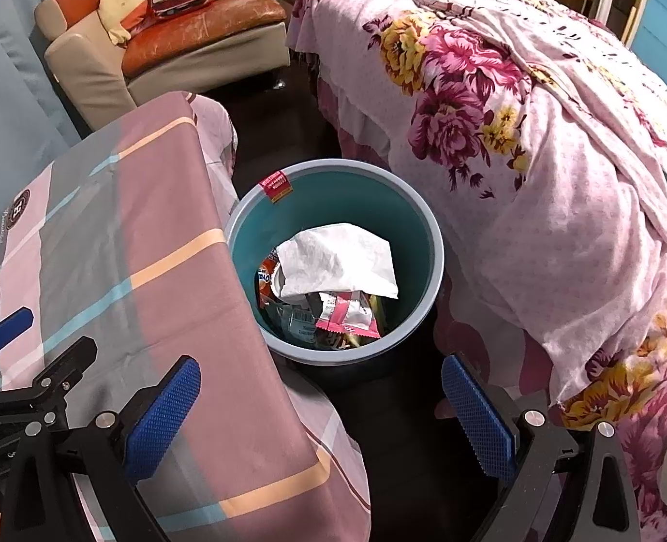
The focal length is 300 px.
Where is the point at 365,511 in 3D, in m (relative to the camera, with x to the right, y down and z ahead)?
(0.032, 0.214, 0.200)

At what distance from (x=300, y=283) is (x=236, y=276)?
87 mm

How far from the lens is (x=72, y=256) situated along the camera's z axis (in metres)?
0.24

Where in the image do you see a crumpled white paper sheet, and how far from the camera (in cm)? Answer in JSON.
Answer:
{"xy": [337, 262], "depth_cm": 30.0}

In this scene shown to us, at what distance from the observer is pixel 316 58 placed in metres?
0.56

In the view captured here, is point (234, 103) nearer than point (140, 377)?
No

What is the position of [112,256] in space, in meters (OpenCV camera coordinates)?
(-0.225, -0.016, 0.243)

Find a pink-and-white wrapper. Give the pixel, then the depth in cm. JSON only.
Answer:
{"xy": [348, 317], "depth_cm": 28.9}

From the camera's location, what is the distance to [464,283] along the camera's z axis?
381 millimetres

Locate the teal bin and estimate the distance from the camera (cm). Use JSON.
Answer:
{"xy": [417, 232], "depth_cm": 32.9}

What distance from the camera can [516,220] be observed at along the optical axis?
250 mm

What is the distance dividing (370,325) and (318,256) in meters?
0.09

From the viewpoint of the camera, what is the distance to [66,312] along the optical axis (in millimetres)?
218

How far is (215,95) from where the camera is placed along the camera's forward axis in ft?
3.65

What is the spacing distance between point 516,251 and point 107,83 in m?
1.28

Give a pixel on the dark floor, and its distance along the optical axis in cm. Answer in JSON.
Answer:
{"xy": [403, 446], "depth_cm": 60.3}

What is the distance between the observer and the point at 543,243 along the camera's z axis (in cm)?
22.1

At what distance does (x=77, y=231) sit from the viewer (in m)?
0.26

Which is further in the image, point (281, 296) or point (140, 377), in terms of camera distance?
point (281, 296)

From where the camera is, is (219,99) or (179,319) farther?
(219,99)

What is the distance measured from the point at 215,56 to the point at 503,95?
3.433 feet

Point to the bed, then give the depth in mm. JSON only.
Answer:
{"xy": [543, 155], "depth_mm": 208}
